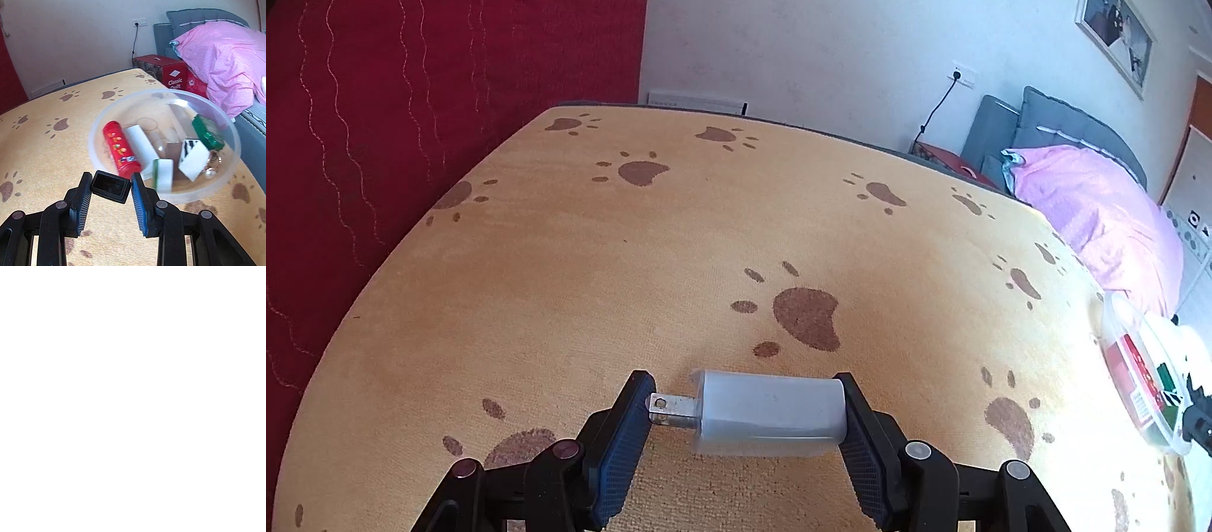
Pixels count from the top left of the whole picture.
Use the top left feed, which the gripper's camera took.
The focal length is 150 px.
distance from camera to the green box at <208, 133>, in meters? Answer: 0.194m
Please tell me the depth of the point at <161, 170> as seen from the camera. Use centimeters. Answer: 15.2cm
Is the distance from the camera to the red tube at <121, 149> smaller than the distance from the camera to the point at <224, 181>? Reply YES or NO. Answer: NO
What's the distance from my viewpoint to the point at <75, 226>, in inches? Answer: 2.3in
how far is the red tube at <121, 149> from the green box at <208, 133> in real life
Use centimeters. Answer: 12.3cm
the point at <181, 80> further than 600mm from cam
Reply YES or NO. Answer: YES
